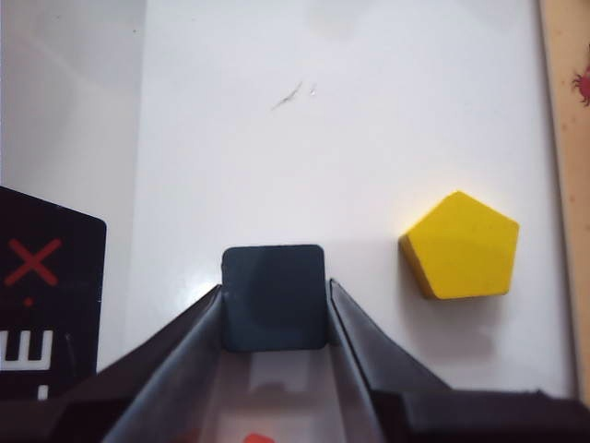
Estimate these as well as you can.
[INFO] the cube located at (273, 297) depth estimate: 4.9 inches.
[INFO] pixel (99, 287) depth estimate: 6.7 inches.
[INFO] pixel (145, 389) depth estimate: 2.8 inches.
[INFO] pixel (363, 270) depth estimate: 5.7 inches.
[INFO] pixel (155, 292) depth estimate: 5.8 inches.
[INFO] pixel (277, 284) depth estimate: 5.0 inches.
